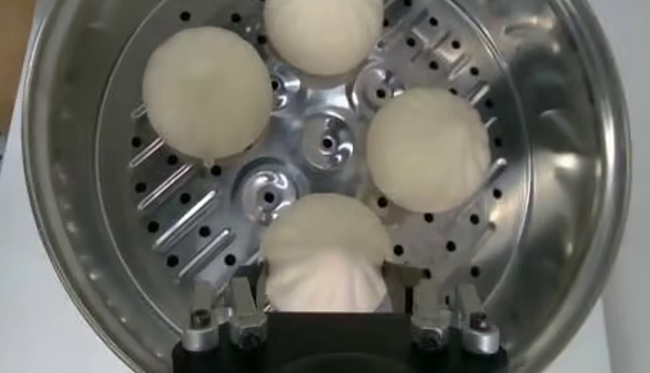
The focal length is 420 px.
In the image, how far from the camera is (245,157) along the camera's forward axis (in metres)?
0.263

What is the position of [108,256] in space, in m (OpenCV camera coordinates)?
(-0.113, 0.037, 0.215)

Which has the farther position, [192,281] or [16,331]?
[16,331]

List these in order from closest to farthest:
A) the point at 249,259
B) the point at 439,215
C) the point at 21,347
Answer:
the point at 249,259
the point at 439,215
the point at 21,347

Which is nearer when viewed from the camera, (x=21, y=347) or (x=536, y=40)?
(x=536, y=40)

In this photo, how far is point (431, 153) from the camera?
0.248 metres

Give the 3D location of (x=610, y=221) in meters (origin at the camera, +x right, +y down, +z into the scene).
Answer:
(0.144, 0.018, 0.219)

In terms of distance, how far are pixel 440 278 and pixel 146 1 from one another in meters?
0.251

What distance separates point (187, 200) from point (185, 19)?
0.122m

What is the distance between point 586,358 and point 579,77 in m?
0.316

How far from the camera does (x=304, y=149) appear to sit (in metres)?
0.271

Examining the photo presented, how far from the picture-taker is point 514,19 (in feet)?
0.879

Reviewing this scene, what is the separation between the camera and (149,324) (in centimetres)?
20.3

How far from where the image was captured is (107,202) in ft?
0.759

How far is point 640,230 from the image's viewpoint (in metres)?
0.418

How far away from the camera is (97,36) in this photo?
0.707 ft

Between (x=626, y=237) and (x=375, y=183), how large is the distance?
1.030 feet

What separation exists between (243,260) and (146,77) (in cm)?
12.0

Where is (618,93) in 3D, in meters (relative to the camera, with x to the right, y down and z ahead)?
(0.155, -0.049, 0.226)

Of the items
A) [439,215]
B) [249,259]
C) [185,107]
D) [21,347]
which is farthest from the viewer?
[21,347]

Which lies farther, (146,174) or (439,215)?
(439,215)

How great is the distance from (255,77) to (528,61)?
17.4cm

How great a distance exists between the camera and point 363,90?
0.283m
